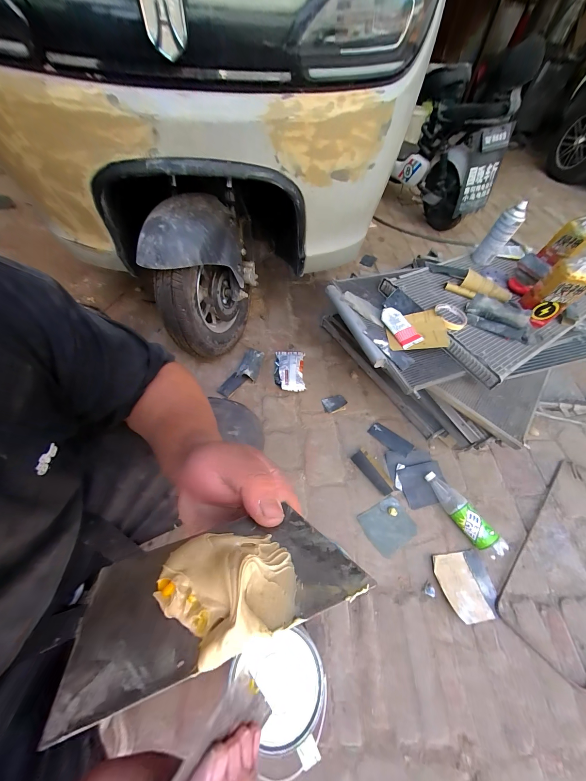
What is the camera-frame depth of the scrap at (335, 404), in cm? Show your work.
Opposite edges: (323, 408), (347, 400)
Physical size across the view ~ 8.5 cm
Size in the image = sqrt((347 - 323)**2 + (408 - 400)**2) = 25 px
Focal length ~ 280 px
Distance = focal length * physical size / size in the image = 280 * 8.5 / 25 = 95.2 cm
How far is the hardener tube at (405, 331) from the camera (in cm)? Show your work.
Opposite edges: (385, 307), (414, 345)
Physical size across the view ~ 12.2 cm
Size in the image = sqrt((414 - 385)**2 + (345 - 307)**2) = 48 px
Distance = focal length * physical size / size in the image = 280 * 12.2 / 48 = 71.2 cm
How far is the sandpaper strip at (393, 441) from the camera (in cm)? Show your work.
Opposite edges: (369, 427), (410, 452)
Physical size across the view ~ 15.1 cm
Size in the image = sqrt((410 - 369)**2 + (452 - 427)**2) = 48 px
Distance = focal length * physical size / size in the image = 280 * 15.1 / 48 = 88.1 cm
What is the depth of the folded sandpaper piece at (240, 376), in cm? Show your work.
Opposite edges: (262, 352), (227, 398)
Physical size across the view ~ 20.4 cm
Size in the image = sqrt((262 - 227)**2 + (398 - 352)**2) = 58 px
Distance = focal length * physical size / size in the image = 280 * 20.4 / 58 = 98.5 cm
